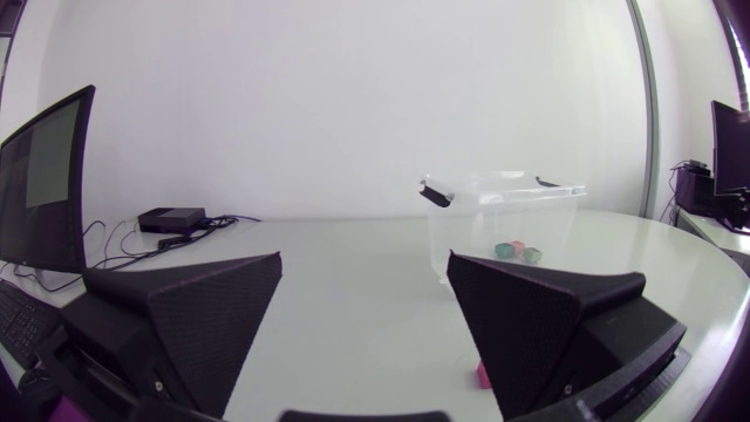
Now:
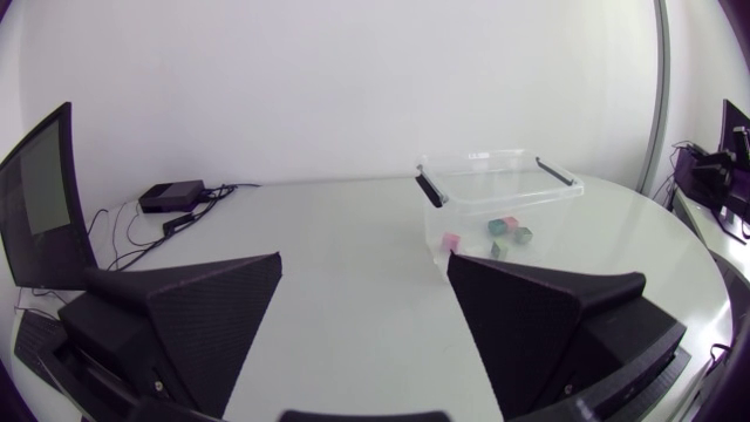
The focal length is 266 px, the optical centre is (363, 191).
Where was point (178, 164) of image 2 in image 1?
[182, 191]
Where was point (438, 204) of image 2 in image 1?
[445, 203]
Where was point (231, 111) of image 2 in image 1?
[240, 143]
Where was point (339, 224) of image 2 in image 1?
[340, 252]
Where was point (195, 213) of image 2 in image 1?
[192, 236]
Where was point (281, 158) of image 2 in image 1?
[285, 194]
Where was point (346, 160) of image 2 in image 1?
[349, 198]
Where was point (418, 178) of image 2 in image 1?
[423, 191]
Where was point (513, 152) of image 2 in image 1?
[514, 175]
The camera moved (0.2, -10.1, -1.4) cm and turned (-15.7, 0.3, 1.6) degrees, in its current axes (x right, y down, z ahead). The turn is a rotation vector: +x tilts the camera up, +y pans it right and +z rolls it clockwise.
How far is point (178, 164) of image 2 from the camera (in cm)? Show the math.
Match in image 1: (182, 191)
Lens distortion: too large to triangulate
Depth: about 77.4 cm
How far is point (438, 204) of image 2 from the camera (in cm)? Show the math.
Match in image 1: (445, 203)
Lens distortion: small
Without the rotation = (445, 203) rotated by (15.7, -0.3, -1.6) degrees = (445, 127)
Parallax in y = 127 - 204 = -77 px
Pixels from centre = 127 - 191 = -64 px
Depth = (focal length * move down - pixels from centre * move ahead) / parallax = (266 * (-10.1) - (-64) * (-1.4)) / (-77) = (-2686.6 - 89.6) / (-77) = -2776.2 / (-77) = 36.1 cm
